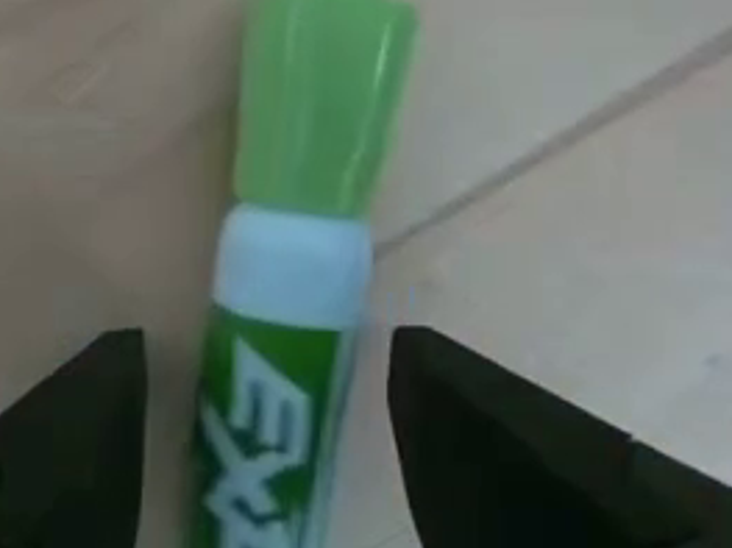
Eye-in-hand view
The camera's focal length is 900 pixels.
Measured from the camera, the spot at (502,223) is 109mm away.
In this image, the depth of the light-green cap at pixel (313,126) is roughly 90mm.
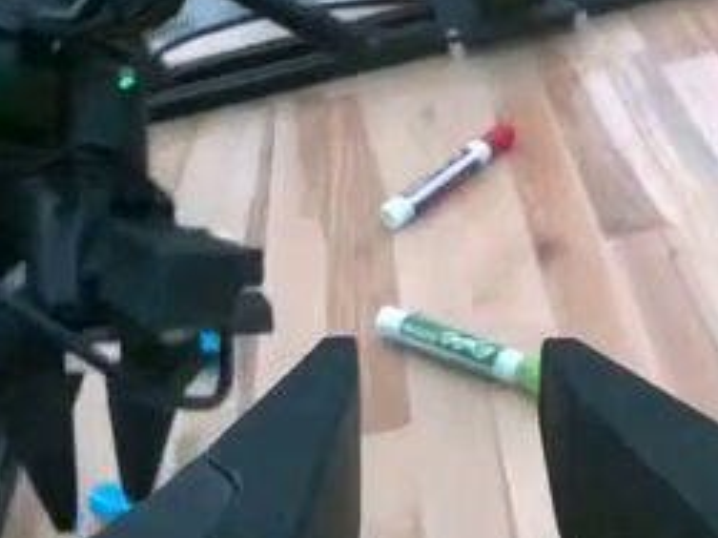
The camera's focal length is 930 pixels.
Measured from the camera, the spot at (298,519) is 66mm away.
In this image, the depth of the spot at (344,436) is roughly 85mm.
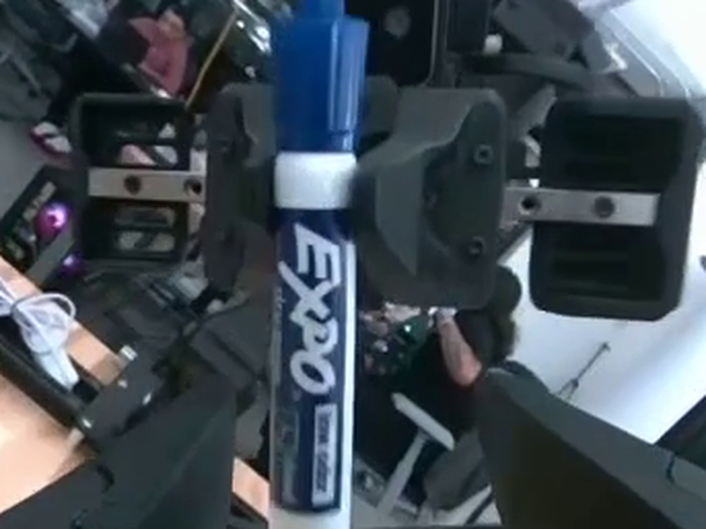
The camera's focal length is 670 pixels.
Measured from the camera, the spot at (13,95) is 4457mm away.
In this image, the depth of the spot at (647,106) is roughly 188mm.
